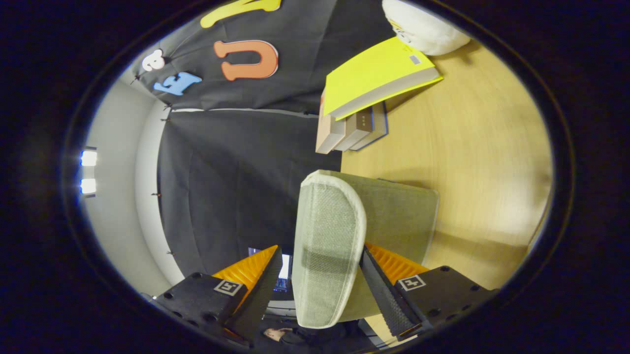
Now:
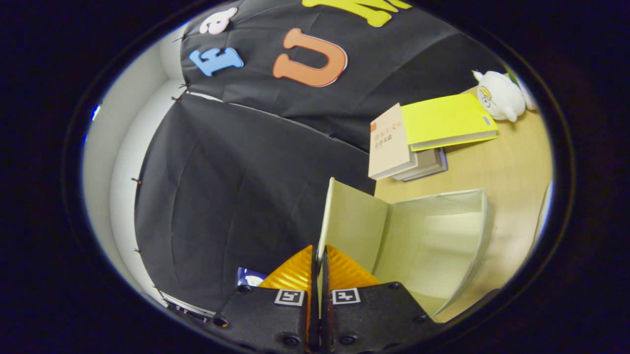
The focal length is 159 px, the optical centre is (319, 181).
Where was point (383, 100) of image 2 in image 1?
[329, 70]
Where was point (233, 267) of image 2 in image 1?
[246, 248]
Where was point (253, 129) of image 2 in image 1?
[235, 125]
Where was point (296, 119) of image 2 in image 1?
[268, 107]
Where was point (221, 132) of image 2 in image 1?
[210, 136]
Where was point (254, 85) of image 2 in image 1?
[219, 91]
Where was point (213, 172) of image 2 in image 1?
[214, 170]
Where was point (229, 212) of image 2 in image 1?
[233, 200]
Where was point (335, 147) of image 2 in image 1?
[312, 124]
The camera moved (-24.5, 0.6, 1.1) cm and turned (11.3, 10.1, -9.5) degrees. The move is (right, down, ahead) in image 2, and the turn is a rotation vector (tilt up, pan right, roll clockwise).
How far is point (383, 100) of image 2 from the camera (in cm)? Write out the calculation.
Match in image 1: (329, 70)
Lens distortion: too large to triangulate
Estimated depth ≈ 53.9 cm
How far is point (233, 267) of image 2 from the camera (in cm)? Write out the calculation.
Match in image 1: (246, 248)
Lens distortion: too large to triangulate
Estimated depth ≈ 74.5 cm
